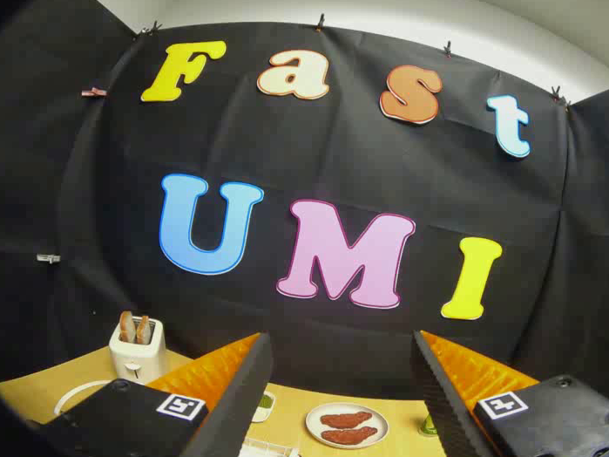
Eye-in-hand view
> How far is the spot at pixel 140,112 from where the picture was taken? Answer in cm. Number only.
81
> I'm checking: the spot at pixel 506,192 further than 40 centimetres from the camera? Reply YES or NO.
YES.
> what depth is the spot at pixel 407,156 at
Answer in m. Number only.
0.76
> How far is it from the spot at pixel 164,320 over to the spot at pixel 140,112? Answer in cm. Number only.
80
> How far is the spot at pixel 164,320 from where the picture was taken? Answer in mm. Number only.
810
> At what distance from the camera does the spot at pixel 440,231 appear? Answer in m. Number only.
0.76
